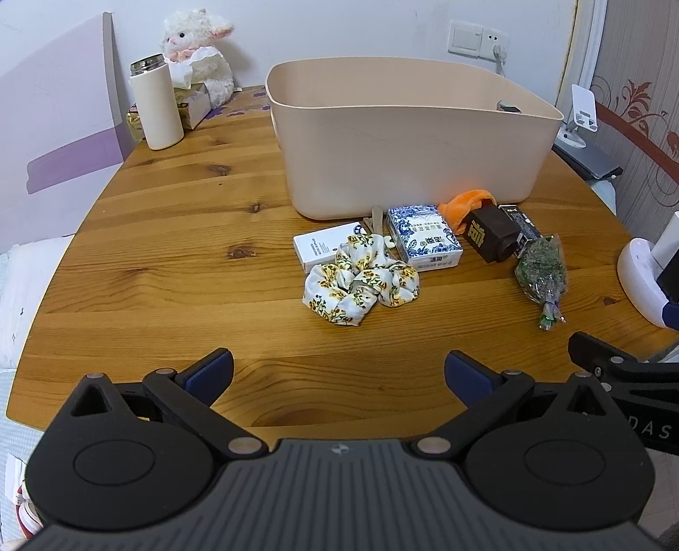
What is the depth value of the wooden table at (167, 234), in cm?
29.9 centimeters
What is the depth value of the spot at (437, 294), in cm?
24.9 centimeters
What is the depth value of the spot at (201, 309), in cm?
24.0 centimeters
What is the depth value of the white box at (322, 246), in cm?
26.2 centimeters
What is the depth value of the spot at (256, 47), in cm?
57.1 centimeters
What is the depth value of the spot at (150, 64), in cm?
33.7 centimeters
